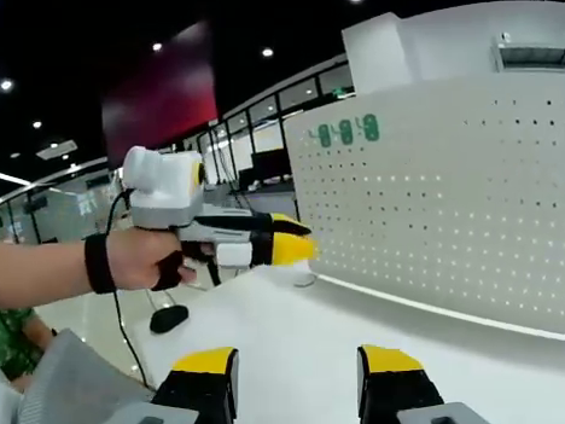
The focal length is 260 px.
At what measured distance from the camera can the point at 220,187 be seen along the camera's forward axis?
5.194 metres

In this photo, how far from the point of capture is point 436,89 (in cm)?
27.7

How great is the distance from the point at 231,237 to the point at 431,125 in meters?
0.302

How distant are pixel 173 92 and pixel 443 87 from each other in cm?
70.4

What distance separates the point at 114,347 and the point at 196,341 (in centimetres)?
200.9

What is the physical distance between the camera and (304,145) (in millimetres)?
511

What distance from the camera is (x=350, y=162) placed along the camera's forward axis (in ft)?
1.422

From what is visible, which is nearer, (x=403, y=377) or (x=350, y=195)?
(x=403, y=377)

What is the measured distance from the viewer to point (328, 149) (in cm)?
46.4

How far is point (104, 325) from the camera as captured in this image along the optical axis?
6.484 feet

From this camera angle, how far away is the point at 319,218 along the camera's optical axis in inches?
21.17

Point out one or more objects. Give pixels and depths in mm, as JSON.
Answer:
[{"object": "mounting plate", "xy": [487, 197], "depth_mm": 261}, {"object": "black wristband", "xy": [95, 263], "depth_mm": 192}, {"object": "tabletop", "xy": [306, 306], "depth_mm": 483}]

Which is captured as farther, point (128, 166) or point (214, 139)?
point (214, 139)

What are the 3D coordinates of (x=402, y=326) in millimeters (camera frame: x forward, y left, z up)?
(352, -195, -185)

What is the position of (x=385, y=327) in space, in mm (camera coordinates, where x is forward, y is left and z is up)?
(362, -168, -189)

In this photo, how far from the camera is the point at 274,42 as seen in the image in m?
3.300

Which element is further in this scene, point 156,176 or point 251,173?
point 251,173

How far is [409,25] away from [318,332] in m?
3.161
